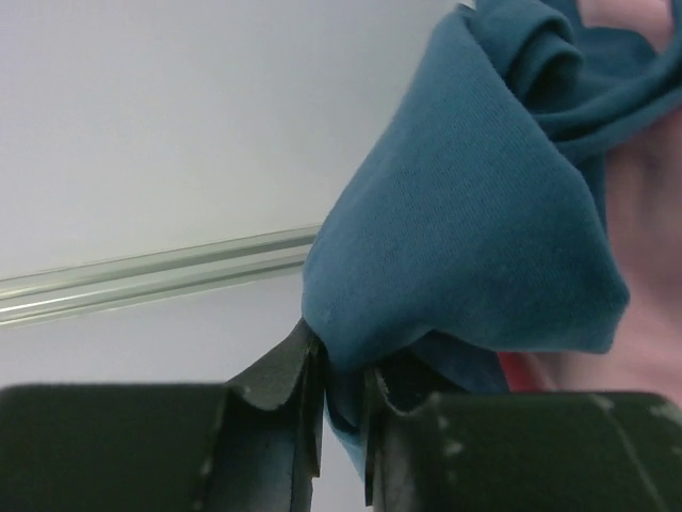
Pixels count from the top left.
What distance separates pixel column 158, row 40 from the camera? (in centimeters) 21.7 centimeters.
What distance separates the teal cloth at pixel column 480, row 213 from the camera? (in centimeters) 9.4 centimeters.
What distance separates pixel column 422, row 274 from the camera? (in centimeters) 9.6 centimeters.
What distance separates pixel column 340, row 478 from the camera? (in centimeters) 30.1 centimeters.
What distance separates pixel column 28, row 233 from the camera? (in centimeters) 30.0 centimeters.
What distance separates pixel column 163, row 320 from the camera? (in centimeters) 35.3 centimeters.
